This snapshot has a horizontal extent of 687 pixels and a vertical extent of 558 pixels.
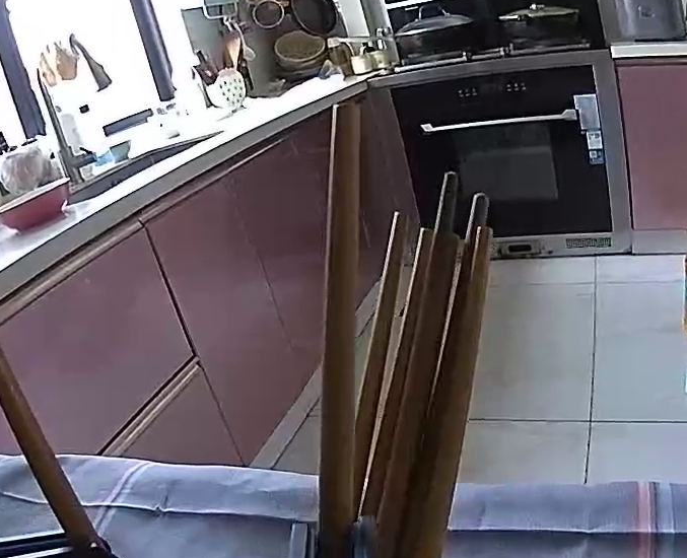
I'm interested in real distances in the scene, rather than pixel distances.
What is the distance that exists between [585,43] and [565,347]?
3.836 feet

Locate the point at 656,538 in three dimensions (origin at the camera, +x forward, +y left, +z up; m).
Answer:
(0.249, -0.150, -0.116)

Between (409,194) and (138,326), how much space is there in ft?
5.032

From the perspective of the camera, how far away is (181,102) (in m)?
2.302

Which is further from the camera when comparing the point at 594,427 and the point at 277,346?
the point at 277,346

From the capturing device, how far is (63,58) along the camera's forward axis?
1.417 m

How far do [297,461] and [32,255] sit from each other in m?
0.939

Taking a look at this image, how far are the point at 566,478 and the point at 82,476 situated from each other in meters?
1.144

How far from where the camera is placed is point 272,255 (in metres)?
1.630

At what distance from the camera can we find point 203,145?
146.4cm

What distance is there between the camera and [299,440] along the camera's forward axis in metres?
1.662

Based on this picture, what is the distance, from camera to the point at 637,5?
1952mm

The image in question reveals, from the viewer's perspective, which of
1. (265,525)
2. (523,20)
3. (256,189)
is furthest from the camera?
(523,20)

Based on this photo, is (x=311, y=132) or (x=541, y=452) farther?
(x=311, y=132)

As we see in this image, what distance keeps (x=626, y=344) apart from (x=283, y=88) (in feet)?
5.579

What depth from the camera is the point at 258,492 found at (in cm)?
34.9

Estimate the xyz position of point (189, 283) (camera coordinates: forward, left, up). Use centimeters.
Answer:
(128.0, 32.1, -0.5)

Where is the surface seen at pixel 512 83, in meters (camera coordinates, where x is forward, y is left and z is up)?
(2.122, -0.604, 0.721)

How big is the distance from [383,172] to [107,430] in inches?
65.26

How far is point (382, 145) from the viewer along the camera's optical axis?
7.803ft

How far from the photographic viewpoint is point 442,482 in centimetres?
15.4

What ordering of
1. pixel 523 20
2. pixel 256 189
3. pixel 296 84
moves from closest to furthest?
pixel 256 189, pixel 523 20, pixel 296 84

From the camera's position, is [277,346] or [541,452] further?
[277,346]
